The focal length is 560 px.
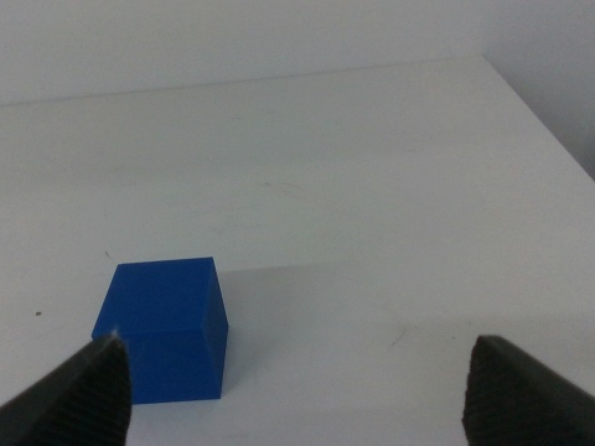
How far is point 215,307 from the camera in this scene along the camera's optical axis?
10.93 inches

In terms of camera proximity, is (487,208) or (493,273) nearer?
(493,273)

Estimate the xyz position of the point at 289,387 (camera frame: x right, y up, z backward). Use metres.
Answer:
(-0.004, -0.081, -0.276)

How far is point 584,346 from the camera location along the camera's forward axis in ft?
0.93

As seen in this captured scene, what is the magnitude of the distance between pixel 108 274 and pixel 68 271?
0.098 ft

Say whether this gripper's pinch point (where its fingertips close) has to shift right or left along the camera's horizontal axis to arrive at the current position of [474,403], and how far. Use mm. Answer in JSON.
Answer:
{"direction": "right", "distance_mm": 36}

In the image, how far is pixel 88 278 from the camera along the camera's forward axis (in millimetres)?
361

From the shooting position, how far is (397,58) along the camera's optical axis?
0.63 m

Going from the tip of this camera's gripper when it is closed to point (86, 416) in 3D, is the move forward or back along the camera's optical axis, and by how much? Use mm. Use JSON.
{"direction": "back", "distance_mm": 28}

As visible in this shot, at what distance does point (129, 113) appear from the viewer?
59.0 centimetres

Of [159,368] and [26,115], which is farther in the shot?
[26,115]

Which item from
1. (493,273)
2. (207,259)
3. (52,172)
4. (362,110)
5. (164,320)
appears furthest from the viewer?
(362,110)

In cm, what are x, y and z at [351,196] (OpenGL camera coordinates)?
(4.0, 2.0, -41.6)

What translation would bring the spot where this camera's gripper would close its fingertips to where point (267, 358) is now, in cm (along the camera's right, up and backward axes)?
(-1.6, -3.8, -17.3)

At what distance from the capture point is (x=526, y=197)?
0.40 metres

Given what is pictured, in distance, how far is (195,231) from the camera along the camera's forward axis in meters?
0.40

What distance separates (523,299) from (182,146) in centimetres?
32.2

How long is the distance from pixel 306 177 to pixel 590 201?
0.20 m

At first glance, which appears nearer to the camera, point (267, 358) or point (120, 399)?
point (120, 399)

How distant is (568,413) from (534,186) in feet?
1.14

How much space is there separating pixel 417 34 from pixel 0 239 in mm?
459

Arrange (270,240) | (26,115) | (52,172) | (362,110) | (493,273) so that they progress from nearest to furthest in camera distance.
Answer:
1. (493,273)
2. (270,240)
3. (52,172)
4. (362,110)
5. (26,115)

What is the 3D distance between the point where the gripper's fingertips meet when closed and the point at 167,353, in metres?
0.15

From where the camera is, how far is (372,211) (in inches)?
15.69

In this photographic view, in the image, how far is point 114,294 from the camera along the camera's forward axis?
0.876ft

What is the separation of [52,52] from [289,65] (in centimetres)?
26.2

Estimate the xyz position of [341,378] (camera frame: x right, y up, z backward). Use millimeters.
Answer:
(22, -77, -278)
